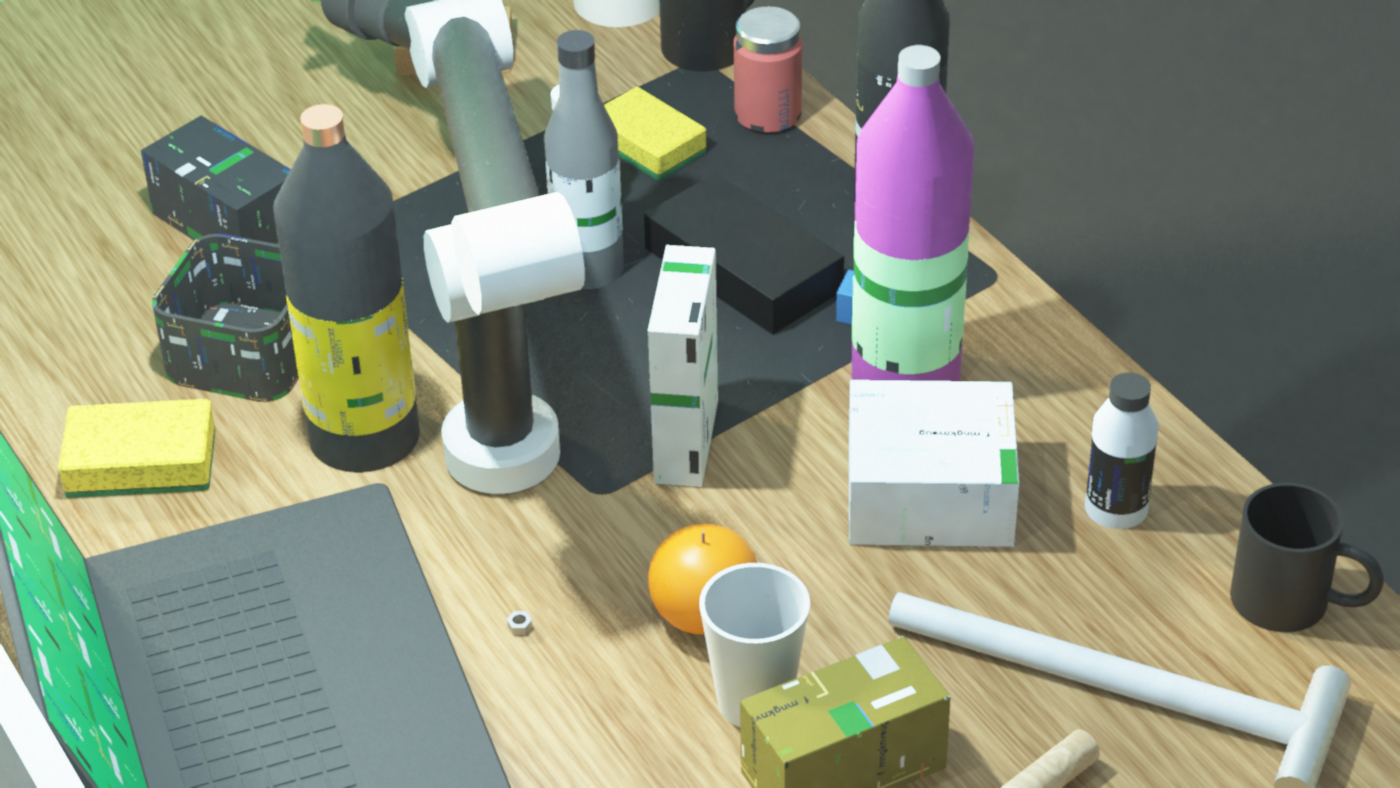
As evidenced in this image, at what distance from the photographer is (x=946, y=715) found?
188.1 centimetres

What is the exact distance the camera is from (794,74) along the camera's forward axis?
243.6 cm

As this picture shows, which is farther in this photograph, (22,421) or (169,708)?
(22,421)

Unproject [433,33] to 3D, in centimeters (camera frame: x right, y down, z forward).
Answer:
(-22.2, -30.0, 229.3)

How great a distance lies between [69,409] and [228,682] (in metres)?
0.315

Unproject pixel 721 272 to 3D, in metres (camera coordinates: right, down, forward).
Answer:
(0.018, -0.101, 2.279)

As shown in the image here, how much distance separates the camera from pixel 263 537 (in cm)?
208.5

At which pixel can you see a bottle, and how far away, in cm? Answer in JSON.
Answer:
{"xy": [1122, 454], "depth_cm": 204.1}

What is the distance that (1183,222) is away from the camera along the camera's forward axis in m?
3.460

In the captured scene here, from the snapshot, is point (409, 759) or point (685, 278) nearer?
point (409, 759)

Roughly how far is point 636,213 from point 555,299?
5.21 inches

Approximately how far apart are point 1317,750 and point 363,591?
27.44 inches

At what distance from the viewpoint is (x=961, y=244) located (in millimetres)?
2104

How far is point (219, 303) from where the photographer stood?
2304mm

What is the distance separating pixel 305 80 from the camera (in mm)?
2549

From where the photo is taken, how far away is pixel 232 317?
2292mm

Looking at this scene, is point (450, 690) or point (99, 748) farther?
point (450, 690)

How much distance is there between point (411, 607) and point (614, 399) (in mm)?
279
